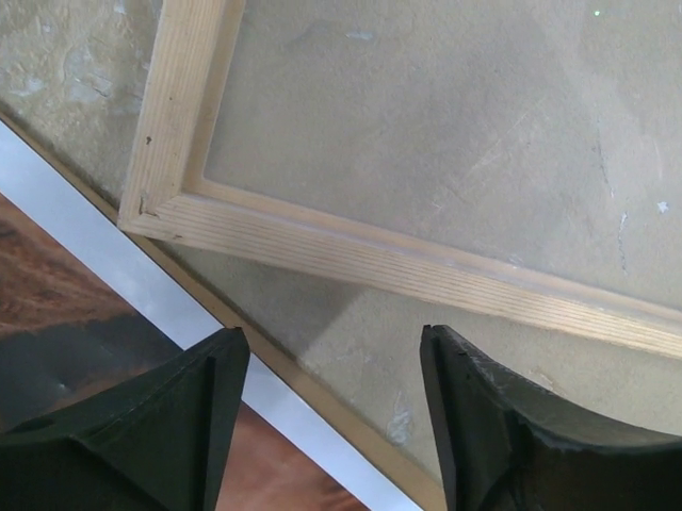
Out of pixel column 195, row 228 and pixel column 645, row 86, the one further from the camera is pixel column 645, row 86.
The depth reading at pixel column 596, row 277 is 20.2 cm.
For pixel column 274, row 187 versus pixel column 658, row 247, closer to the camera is pixel column 274, row 187.
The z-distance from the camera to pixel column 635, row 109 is 18.5 cm.
